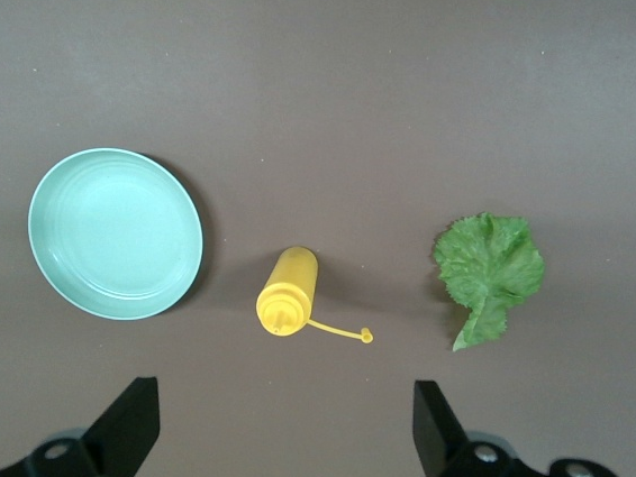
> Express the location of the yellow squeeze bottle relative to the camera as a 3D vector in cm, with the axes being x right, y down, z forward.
(-2.8, 6.1, 36.1)
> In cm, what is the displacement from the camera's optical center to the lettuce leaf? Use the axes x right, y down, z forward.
(18.9, 2.6, 48.7)
